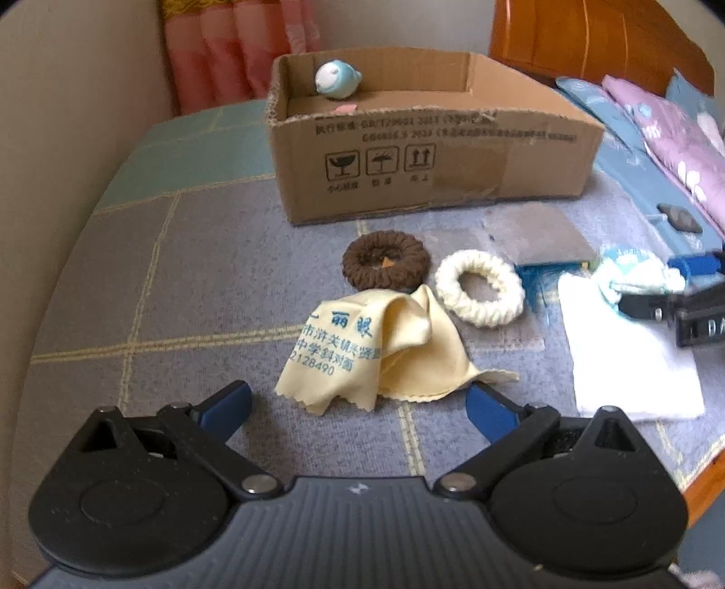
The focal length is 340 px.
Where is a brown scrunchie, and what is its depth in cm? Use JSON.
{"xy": [406, 271], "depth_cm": 17.1}
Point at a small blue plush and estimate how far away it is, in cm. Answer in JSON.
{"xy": [335, 80], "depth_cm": 30.9}
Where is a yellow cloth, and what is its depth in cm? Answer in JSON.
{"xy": [368, 344], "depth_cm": 13.0}
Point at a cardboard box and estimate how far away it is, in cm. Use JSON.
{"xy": [444, 127], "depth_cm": 18.0}
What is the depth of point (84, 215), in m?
0.253
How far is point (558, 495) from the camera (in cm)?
5.0
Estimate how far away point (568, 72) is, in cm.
80.3
